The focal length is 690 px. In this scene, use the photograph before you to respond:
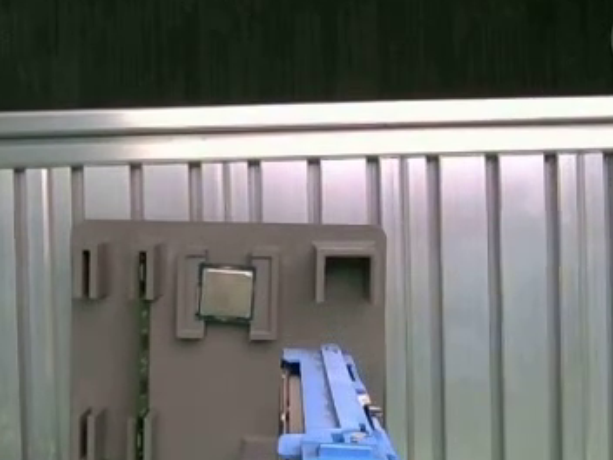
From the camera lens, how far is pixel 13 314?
0.461 m

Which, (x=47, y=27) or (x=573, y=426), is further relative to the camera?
(x=47, y=27)

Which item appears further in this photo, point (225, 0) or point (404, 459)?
point (225, 0)

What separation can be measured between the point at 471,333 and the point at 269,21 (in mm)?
951

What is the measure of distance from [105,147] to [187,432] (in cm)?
19.8

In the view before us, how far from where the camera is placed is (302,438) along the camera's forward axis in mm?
149

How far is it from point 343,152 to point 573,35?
1007mm

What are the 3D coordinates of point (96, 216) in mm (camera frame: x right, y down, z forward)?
(-141, -9, 460)

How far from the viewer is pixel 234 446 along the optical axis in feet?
1.496

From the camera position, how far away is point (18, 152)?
0.458 meters

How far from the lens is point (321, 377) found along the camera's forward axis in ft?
0.663

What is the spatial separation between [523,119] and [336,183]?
5.22 inches

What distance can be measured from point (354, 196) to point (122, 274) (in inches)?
6.37

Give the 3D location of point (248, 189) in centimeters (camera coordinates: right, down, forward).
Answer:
(-3.9, -2.8, 46.1)

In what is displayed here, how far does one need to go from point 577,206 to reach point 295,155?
19.3cm

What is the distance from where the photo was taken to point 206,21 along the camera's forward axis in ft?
4.193

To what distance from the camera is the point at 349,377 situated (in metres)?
0.197

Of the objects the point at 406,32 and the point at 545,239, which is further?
the point at 406,32

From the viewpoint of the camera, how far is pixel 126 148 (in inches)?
18.08

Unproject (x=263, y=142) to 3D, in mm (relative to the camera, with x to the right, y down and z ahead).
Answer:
(-29, -59, 462)

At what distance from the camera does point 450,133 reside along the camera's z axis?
0.464 m
